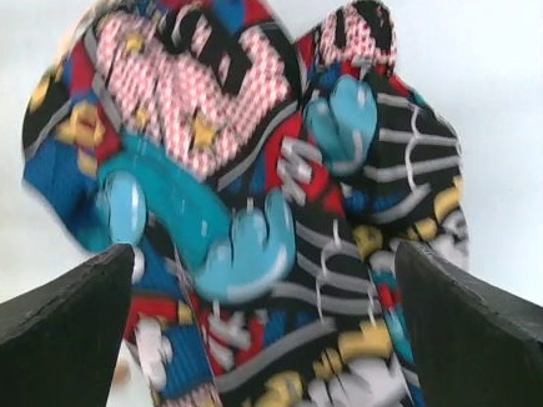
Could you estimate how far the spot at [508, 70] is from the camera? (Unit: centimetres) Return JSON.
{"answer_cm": 26.6}
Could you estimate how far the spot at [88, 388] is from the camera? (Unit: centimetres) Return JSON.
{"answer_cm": 11.2}
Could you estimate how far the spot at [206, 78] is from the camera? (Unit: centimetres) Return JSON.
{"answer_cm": 25.0}
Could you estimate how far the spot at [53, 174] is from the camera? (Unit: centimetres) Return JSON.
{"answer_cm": 28.0}
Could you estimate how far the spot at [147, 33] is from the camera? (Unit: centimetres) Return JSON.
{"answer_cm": 26.0}
